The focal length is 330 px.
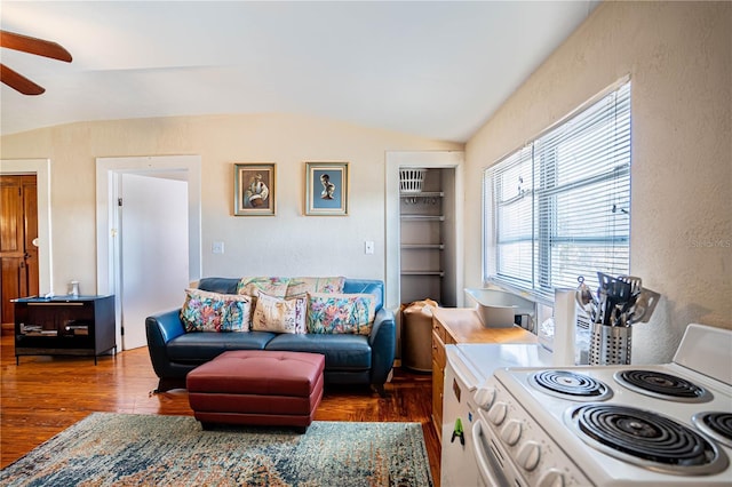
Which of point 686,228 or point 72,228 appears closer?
point 686,228

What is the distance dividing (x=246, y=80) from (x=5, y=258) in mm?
4102

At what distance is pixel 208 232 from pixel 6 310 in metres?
3.16

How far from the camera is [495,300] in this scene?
2.34m

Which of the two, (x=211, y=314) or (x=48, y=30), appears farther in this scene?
(x=211, y=314)

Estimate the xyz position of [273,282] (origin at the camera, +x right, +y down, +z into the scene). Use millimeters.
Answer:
(-891, 382, 3184)

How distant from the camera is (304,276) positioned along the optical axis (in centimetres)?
347

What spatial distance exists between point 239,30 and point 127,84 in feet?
4.94

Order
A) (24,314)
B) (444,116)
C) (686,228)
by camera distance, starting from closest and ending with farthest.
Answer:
(686,228) < (444,116) < (24,314)

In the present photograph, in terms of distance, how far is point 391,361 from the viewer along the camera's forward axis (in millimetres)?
2602

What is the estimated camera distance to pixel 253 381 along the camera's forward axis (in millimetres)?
2014

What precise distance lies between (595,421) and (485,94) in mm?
2190

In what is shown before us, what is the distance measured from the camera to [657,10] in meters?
1.11

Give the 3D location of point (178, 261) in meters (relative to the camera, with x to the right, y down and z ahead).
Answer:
(-2.37, 0.22, 4.16)

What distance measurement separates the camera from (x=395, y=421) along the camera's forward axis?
2.25m

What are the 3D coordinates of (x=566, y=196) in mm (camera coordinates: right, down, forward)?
(1037, -245, 1699)

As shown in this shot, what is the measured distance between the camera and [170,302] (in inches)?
160

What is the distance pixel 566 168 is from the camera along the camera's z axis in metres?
1.69

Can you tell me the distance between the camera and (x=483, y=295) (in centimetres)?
241

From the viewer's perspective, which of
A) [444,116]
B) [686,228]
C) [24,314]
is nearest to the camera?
[686,228]

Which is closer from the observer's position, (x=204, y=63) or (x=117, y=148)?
(x=204, y=63)

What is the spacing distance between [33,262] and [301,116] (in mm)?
3864

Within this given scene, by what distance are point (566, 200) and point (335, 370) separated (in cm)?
196
